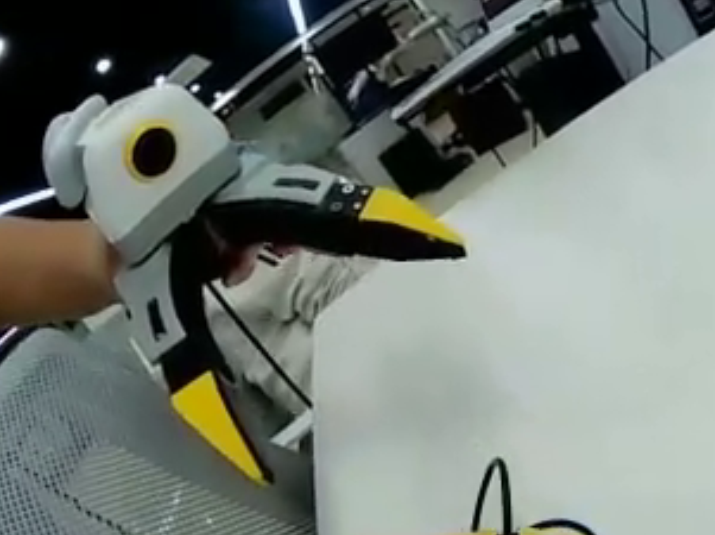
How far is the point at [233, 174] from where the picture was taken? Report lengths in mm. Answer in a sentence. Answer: The point at [233, 174] has a depth from the camera of 252 millimeters.
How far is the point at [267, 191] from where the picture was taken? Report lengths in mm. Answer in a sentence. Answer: The point at [267, 191] has a depth from the camera of 242 millimeters.
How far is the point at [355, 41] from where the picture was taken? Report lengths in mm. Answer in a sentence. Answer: The point at [355, 41] has a depth from the camera of 3523 millimeters.
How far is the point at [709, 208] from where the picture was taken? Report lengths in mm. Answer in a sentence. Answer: The point at [709, 208] has a depth from the camera of 213 millimeters.
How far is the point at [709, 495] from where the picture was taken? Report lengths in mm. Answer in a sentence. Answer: The point at [709, 495] has a depth from the camera of 108 millimeters.
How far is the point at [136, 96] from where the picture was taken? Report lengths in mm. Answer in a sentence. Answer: The point at [136, 96] has a depth from the camera of 216 millimeters.
